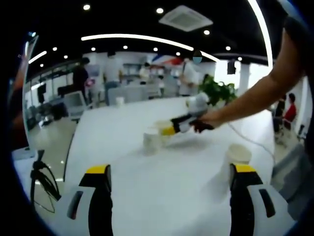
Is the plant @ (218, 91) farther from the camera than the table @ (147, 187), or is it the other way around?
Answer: The plant.
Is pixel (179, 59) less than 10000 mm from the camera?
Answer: Yes.
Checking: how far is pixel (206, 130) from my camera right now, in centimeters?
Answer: ~53.9 cm.
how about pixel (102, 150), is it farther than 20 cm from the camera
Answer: Yes.
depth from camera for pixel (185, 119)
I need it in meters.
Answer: ~0.367 m.
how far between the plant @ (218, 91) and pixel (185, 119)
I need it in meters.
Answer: ~0.541 m.
